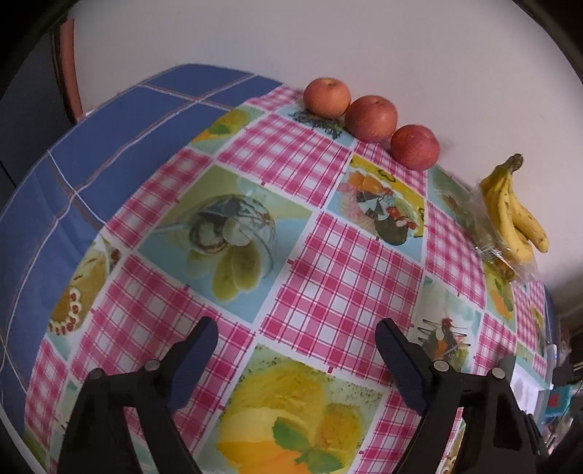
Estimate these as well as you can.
Compare the desk at (x=338, y=255) with the spot at pixel (x=126, y=312): which one is closer to the camera?

The spot at pixel (x=126, y=312) is nearer the lens.

From where this photo was taken, how far away is the spot at pixel (x=475, y=210)? Use centimetres.

Depth: 24.6 centimeters.

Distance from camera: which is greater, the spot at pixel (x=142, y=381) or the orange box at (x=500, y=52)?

I can't answer that: there isn't an orange box in the photo.

